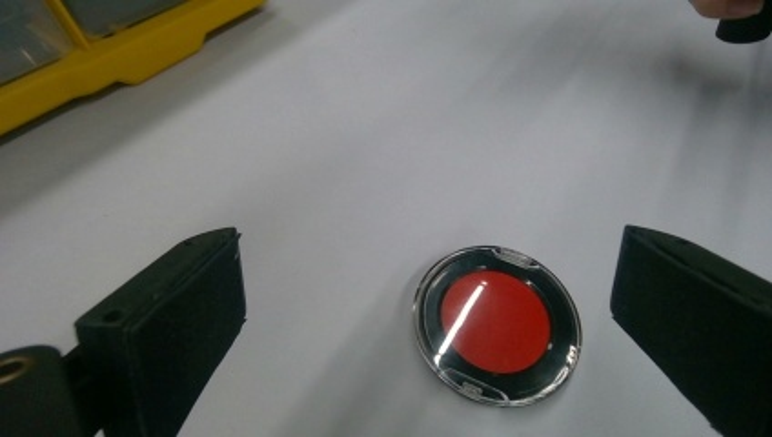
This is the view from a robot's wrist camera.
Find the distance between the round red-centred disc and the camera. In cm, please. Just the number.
15

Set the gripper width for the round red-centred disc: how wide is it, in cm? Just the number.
4

